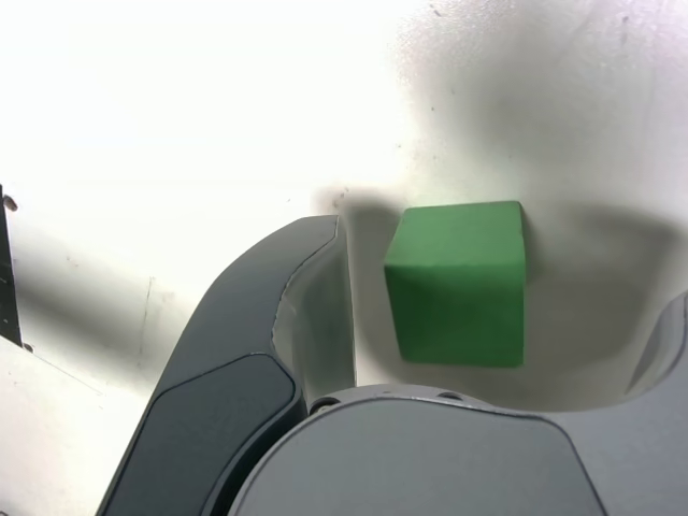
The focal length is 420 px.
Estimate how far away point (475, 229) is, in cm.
13.1
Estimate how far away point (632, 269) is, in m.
0.143
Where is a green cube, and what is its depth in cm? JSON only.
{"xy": [455, 262], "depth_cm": 11.8}
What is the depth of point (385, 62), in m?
0.132
